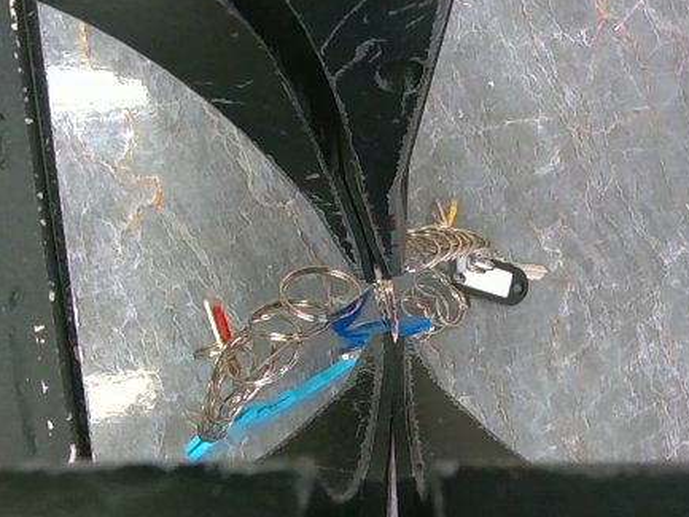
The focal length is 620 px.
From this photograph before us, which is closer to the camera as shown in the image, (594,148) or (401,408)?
(401,408)

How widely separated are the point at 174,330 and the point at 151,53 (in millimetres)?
219

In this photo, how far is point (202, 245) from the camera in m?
0.298

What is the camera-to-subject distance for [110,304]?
0.288 metres

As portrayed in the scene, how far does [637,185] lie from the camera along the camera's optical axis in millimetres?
359

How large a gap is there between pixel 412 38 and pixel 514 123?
272 mm

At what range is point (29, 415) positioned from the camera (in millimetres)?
279

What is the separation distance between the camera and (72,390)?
0.284 metres

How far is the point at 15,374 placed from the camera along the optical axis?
0.912ft

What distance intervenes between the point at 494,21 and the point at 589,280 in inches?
6.14

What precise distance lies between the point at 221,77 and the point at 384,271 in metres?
0.076

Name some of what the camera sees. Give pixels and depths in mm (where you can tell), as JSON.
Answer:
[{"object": "ring chain", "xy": [295, 315]}, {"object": "black-and-white tagged key", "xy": [489, 283], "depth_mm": 326}]

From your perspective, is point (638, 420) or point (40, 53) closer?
point (40, 53)

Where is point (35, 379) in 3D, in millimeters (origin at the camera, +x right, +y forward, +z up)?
(-132, 280, -52)

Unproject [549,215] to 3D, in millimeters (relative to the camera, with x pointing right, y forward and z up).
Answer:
(116, 343, 24)

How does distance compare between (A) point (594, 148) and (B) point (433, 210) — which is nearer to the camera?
(B) point (433, 210)

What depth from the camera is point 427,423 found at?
9.4 centimetres

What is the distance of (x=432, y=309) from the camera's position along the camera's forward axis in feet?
1.044
